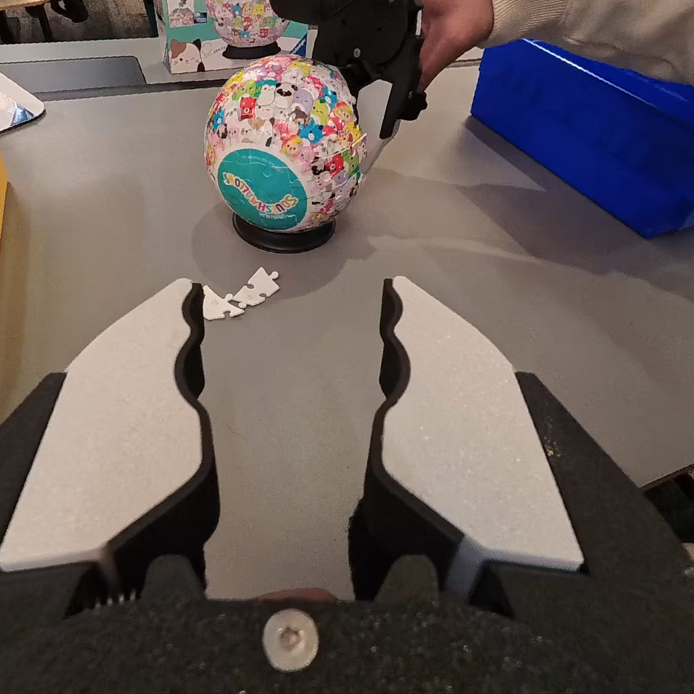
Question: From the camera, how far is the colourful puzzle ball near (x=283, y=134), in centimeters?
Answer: around 29.2 cm

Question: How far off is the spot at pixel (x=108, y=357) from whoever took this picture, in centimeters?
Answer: around 9.0 cm

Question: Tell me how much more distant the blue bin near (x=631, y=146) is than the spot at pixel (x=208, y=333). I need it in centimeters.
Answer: around 11.9 cm

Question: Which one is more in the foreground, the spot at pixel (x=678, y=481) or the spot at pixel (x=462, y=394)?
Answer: the spot at pixel (x=462, y=394)

